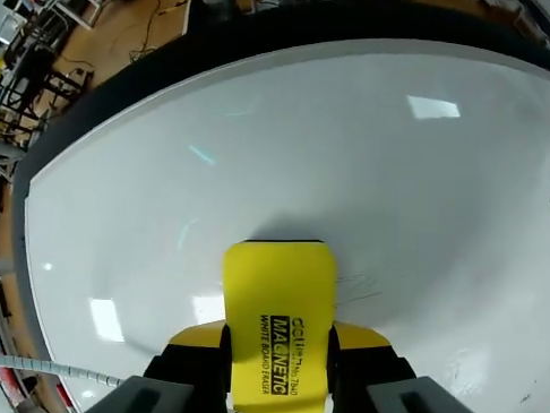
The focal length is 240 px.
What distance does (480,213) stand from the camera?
104 millimetres

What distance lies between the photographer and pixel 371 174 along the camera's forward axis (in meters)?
0.12

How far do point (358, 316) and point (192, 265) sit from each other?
0.10m

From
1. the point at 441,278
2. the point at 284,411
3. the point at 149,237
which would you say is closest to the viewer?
the point at 284,411

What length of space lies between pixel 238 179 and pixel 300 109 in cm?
5.5

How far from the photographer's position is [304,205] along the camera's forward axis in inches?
4.91

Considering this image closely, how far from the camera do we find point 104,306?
14.5 centimetres

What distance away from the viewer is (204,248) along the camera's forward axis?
13.3 centimetres

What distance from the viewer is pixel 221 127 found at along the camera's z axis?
139 millimetres

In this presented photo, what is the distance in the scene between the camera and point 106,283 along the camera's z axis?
0.15m

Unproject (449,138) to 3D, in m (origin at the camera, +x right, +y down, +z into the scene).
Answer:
(0.106, -0.043, 0.113)

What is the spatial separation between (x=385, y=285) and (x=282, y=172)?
0.08m

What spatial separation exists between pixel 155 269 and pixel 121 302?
48 mm

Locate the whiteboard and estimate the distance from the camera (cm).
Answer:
[432,195], 11.2 cm

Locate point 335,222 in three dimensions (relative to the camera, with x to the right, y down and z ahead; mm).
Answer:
(31, 8, 121)

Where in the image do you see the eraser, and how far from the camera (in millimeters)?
(280,285), 92 millimeters

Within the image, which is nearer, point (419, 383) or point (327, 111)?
point (419, 383)

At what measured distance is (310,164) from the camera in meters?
0.13

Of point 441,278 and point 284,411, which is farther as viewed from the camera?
point 441,278
